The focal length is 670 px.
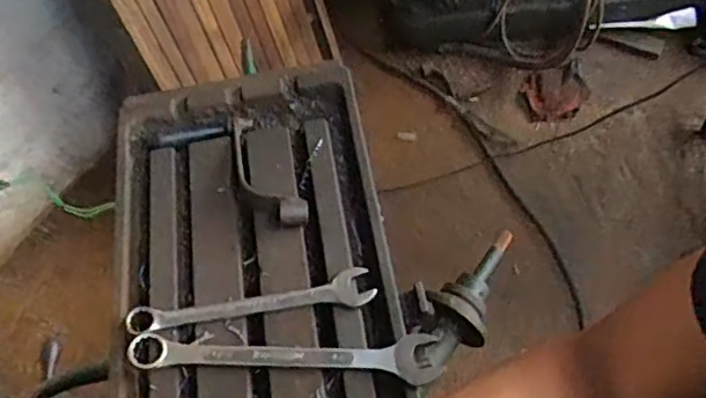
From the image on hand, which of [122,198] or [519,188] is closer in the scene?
[122,198]

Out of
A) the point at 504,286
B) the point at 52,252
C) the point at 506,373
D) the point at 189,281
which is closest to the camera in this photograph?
the point at 506,373

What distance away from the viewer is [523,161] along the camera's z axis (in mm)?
1690

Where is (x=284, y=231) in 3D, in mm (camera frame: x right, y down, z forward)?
(-66, 32, 647)

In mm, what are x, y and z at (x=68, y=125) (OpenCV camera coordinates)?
(-718, -186, 1701)

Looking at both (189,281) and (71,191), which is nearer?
(189,281)

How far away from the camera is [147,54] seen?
4.588 feet

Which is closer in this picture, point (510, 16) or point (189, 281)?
point (189, 281)

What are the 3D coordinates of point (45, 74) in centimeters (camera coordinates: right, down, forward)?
(-73.1, -29.6, 160.1)

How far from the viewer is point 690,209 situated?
177.4cm

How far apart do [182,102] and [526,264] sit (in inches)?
41.76

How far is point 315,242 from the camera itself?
637 mm

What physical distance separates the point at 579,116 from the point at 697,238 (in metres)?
0.464

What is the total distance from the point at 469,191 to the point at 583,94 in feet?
2.048

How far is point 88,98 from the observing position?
173.4 centimetres

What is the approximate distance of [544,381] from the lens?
37.7 cm

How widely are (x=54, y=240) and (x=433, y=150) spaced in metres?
1.030

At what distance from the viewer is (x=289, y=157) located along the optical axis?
70.8 centimetres

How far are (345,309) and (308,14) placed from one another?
1.132 meters

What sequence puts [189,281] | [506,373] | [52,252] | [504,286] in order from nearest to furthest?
[506,373] → [189,281] → [504,286] → [52,252]

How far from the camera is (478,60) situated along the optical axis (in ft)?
6.301

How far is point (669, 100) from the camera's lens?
6.113ft

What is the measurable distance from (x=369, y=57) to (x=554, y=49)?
0.557m
